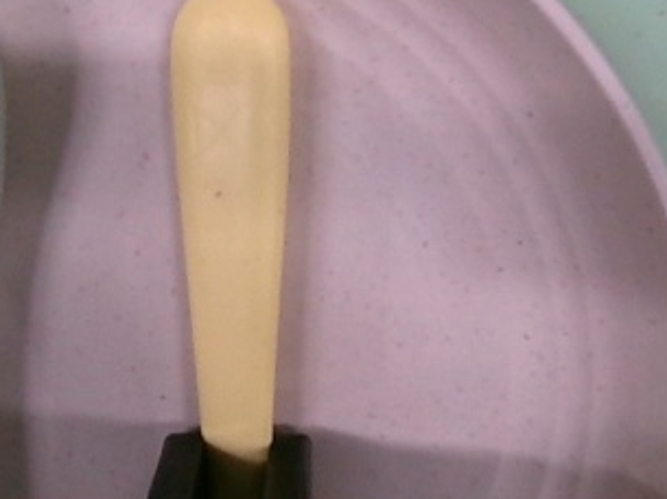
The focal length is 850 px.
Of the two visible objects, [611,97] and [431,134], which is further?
[431,134]

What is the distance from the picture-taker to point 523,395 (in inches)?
6.47

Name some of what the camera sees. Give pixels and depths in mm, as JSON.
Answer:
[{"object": "fork", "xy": [232, 195], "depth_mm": 144}, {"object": "plate", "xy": [466, 303], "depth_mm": 161}]

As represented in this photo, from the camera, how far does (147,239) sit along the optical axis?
0.520 feet

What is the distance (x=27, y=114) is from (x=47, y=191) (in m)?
0.015

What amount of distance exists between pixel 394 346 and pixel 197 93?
0.199 feet

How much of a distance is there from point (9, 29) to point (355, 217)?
7.2cm

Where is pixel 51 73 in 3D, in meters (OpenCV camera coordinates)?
(-0.052, -0.032, 0.150)

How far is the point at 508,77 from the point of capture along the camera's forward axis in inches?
5.71

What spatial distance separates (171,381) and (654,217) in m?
0.092

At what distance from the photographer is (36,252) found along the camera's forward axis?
15.7 centimetres

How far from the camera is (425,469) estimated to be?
16.7cm

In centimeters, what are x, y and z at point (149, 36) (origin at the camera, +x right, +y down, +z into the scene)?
(-3.4, -3.9, 15.0)

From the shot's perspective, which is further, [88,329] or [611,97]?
[88,329]

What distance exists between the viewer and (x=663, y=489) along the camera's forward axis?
0.483ft

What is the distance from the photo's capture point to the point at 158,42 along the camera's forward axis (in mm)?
151

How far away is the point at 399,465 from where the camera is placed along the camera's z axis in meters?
0.167
